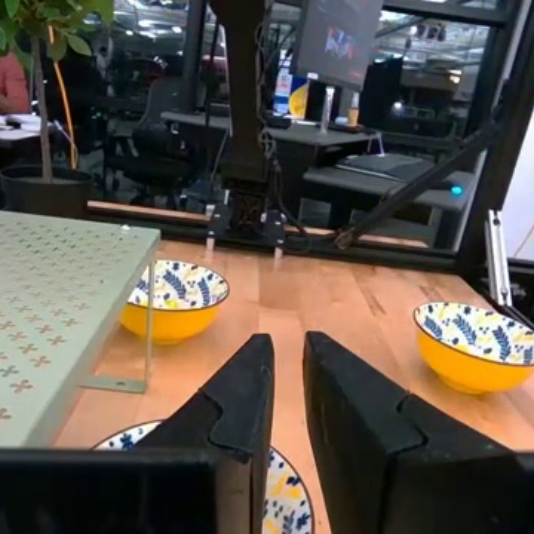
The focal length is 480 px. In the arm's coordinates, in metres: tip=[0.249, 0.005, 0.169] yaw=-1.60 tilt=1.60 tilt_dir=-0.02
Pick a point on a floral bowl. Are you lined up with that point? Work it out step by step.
Floral bowl: at (279, 482)
Spot straight below the gripper: (259, 518)
Error right in the image ≈ 0.026 m
Error up in the image ≈ 0.109 m
Image right, in the arm's axes = (cos(yaw), sin(yaw)) = (cos(-1.60), sin(-1.60)) = (-0.029, -1.000)
Image up, in the arm's axes = (-sin(yaw), cos(yaw)) = (1.000, -0.029)
Move = error right × image right + error up × image up = 0.026 × (-0.029, -1.000) + 0.109 × (1.000, -0.029) = (0.108, -0.029) m
New position = tip + move = (0.249, 0.005) + (0.108, -0.029) = (0.357, -0.024) m
Length of the move = √(0.108² + (-0.029)²) = 0.112 m
Lined up (within 0.02 m)? 0.112 ≥ 0.02, so no
